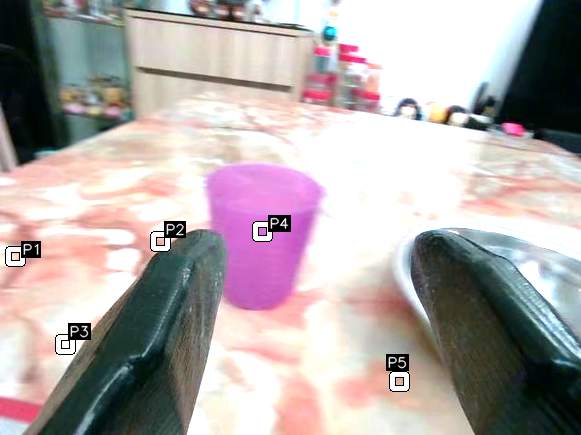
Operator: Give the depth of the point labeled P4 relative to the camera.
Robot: 0.211 meters
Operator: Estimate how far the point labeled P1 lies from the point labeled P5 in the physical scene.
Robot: 0.283 meters
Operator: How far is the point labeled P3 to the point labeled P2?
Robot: 0.116 meters
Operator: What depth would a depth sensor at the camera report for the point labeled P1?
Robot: 0.273 meters
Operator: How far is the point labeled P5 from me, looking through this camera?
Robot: 0.214 meters
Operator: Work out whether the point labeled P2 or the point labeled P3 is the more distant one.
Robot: the point labeled P2
